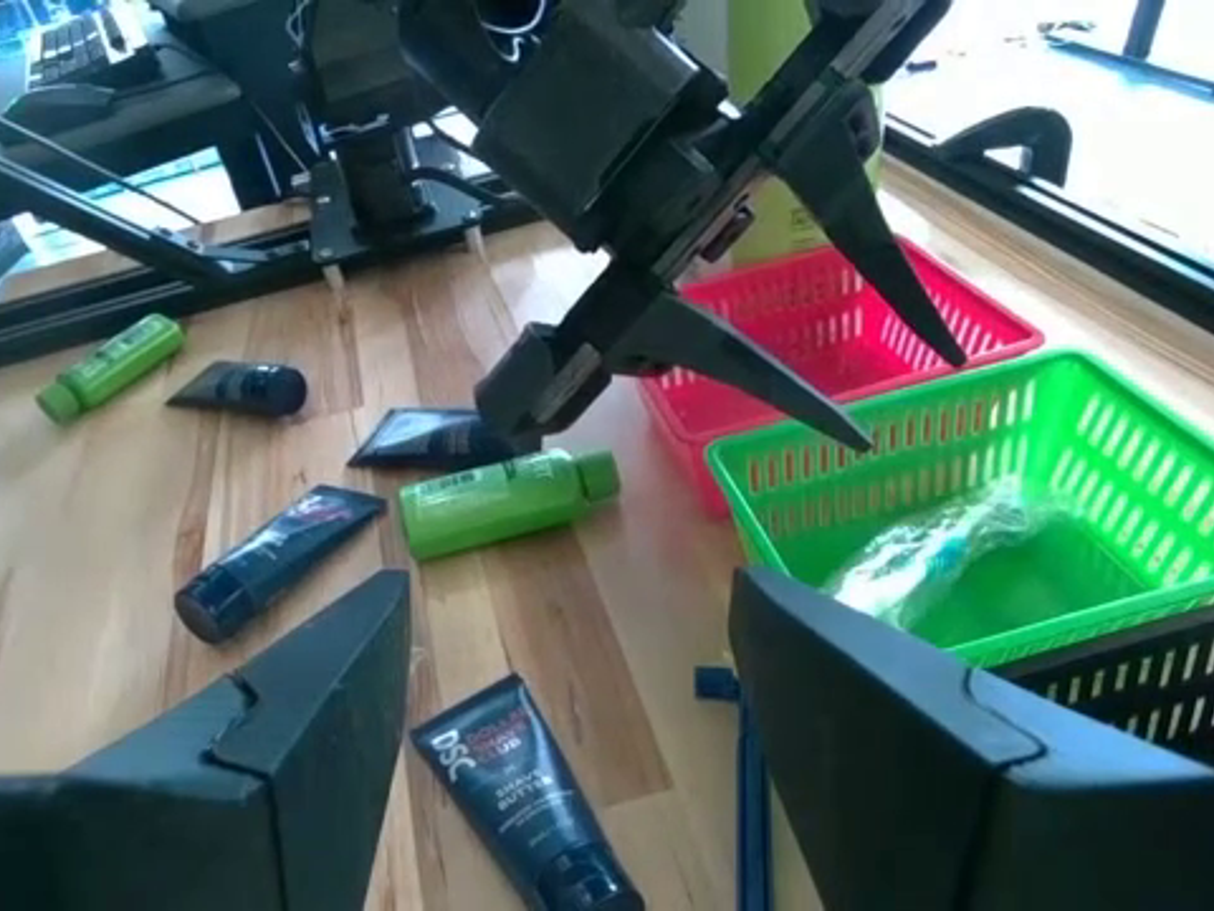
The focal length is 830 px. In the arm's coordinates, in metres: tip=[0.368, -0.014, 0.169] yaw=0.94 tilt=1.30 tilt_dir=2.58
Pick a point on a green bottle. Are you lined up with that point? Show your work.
Green bottle: pixel (476, 507)
Going straight down, the gripper lands: below the image
Gap right in the image ≈ -0.056 m
Gap up in the image ≈ 0.196 m
Image right, in the arm's axes = (cos(yaw), sin(yaw)) = (cos(0.94), sin(0.94)) = (0.590, 0.808)
Image up, in the arm's axes = (-sin(yaw), cos(yaw)) = (-0.808, 0.590)
Move = gap right × image right + gap up × image up = -0.056 × (0.590, 0.808) + 0.196 × (-0.808, 0.590) = (-0.191, 0.070) m
Target = tip + move = (0.368, -0.014) + (-0.191, 0.070) = (0.177, 0.056) m
Length of the move = √((-0.191)² + 0.070²) = 0.203 m
Lined up (within 0.02 m)? 0.203 ≥ 0.02, so no
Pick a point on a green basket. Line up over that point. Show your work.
Green basket: pixel (1179, 540)
Going straight down, the gripper lands: below the image
Gap right in the image ≈ 0.188 m
Gap up in the image ≈ 0.129 m
Image right, in the arm's axes = (cos(yaw), sin(yaw)) = (cos(0.94), sin(0.94)) = (0.590, 0.808)
Image up, in the arm's axes = (-sin(yaw), cos(yaw)) = (-0.808, 0.590)
Move = gap right × image right + gap up × image up = 0.188 × (0.590, 0.808) + 0.129 × (-0.808, 0.590) = (0.007, 0.228) m
Target = tip + move = (0.368, -0.014) + (0.007, 0.228) = (0.375, 0.214) m
Length of the move = √(0.007² + 0.228²) = 0.228 m
Already lined up (within 0.02 m)? 0.228 ≥ 0.02, so no
